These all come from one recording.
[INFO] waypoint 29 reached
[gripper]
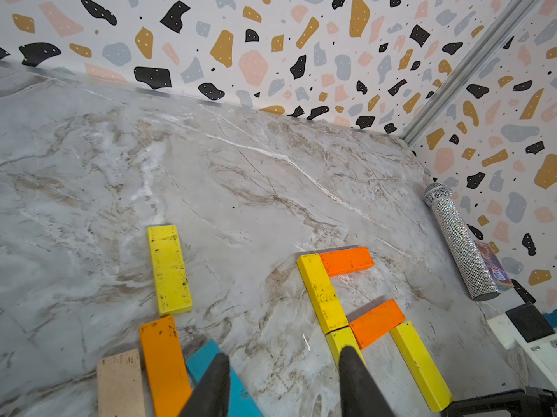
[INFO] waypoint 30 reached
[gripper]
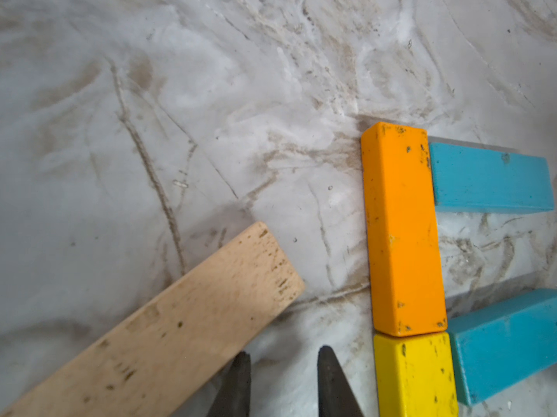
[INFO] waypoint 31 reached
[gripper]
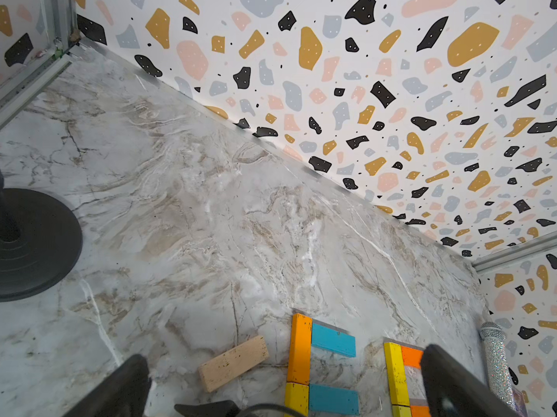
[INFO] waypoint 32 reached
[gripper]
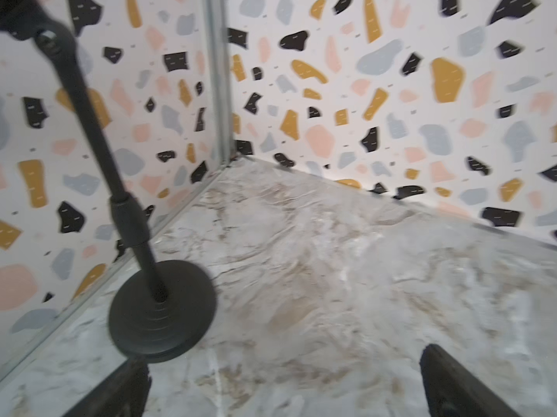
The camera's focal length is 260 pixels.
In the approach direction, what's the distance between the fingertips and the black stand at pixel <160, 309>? 147 mm along the approach axis.
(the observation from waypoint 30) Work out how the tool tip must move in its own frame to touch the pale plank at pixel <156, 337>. I'd say 36 mm left, 22 mm up and 7 mm back.
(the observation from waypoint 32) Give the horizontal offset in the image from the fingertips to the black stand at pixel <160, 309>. It comes to 123 mm left.
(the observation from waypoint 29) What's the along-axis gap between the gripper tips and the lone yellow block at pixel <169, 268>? Something like 150 mm.
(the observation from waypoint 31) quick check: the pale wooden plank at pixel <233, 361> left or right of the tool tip I'd say left.
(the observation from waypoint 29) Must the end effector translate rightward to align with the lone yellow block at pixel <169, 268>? No.
